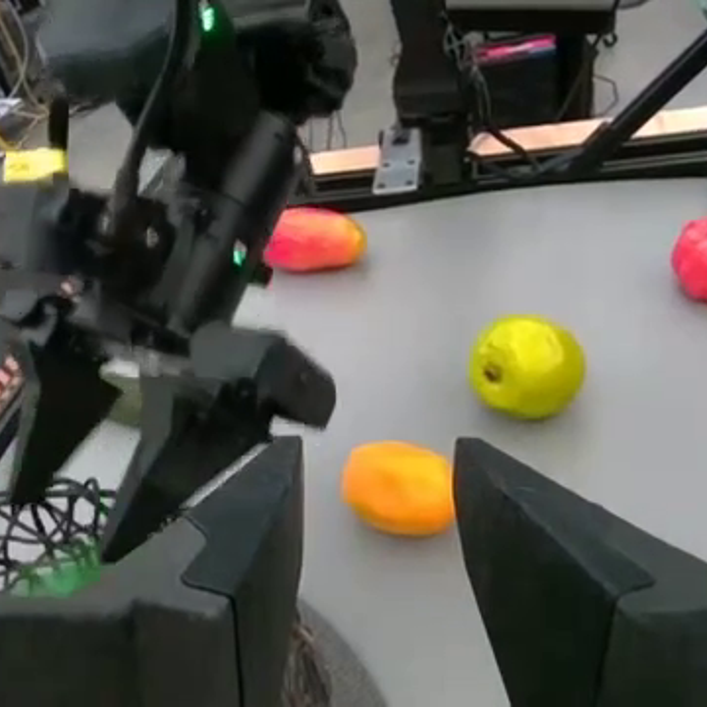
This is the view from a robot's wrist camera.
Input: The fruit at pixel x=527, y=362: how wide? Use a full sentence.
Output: Side to side, the width of the fruit at pixel x=527, y=362 is about 2.9 inches.
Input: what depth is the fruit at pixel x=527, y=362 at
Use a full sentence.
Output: The fruit at pixel x=527, y=362 has a depth from the camera of 16.1 inches.
